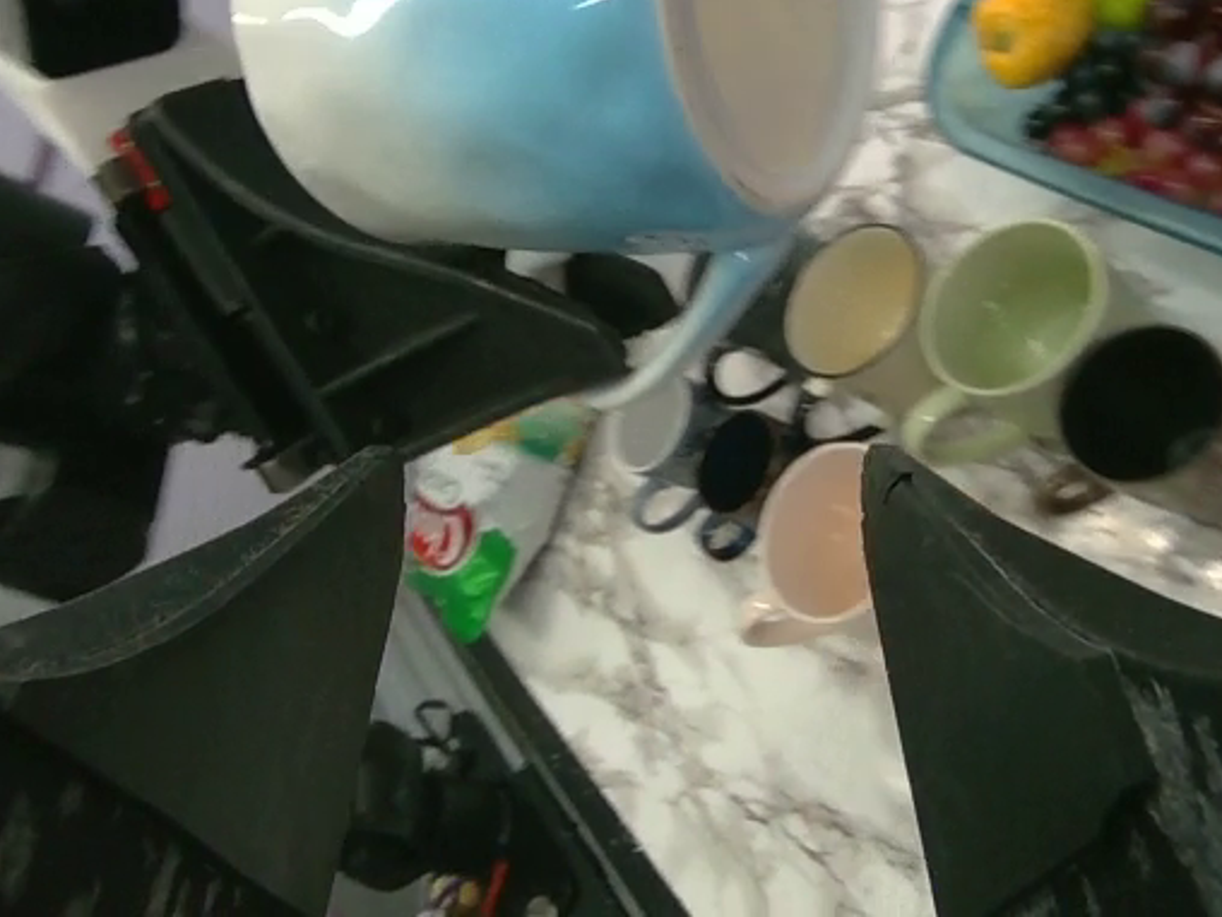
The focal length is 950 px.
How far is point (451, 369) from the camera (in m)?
0.222
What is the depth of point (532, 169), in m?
0.148
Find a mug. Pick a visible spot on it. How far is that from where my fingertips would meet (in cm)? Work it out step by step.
Where the fingertips would meet: at (631, 469), depth ≈ 14.9 cm
Mug: at (554, 3), depth ≈ 13.0 cm
Forward = object depth - fingertip depth = 13.0 - 14.9 = -1.9 cm
Right of the fingertips ≈ -1.0 cm
Down from the fingertips ≈ -6.7 cm
Distance = √(forward² + right² + down²) = √((-1.9)² + (-1.0)² + (-6.7)²) = 7.0 cm
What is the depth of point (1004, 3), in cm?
48.8
